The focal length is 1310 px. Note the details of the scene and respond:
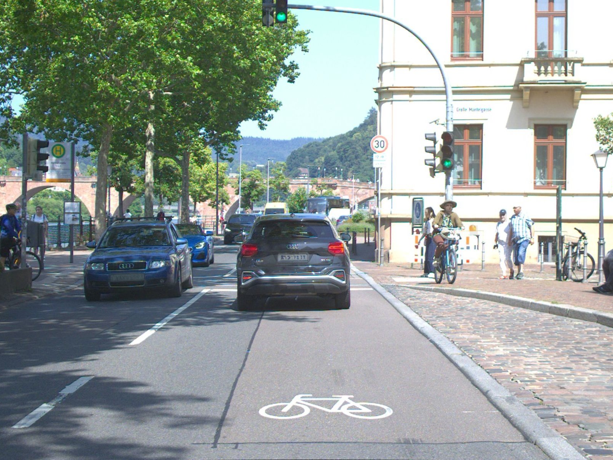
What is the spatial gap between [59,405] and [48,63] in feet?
141

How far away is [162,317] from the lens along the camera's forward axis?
63.7ft

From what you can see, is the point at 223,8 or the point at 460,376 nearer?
the point at 460,376

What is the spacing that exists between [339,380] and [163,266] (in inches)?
491

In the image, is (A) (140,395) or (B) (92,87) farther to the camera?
(B) (92,87)

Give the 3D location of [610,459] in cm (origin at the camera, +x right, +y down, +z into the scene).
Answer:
(184, 138, 795)

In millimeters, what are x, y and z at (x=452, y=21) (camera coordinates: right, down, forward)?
(4750, -6755, 42730)

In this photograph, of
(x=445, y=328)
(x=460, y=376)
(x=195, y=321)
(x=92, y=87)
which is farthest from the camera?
(x=92, y=87)

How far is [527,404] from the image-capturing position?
33.3 feet

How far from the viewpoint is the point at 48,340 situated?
16.4 metres

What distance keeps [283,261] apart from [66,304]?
5.49 m

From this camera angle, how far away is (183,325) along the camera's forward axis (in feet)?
58.4

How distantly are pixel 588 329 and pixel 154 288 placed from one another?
1002cm

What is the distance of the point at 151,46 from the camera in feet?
152

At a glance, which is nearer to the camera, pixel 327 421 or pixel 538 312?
pixel 327 421

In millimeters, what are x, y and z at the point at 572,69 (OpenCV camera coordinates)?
(8424, -5046, 41621)

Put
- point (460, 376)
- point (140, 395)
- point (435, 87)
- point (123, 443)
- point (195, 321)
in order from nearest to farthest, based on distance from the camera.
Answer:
point (123, 443) → point (140, 395) → point (460, 376) → point (195, 321) → point (435, 87)

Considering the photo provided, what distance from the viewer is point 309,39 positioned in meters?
46.7

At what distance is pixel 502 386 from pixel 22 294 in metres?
16.0

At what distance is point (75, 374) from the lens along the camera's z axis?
12.6 m

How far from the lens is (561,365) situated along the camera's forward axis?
12567 millimetres

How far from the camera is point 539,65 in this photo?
136 ft

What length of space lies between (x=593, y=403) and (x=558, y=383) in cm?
93
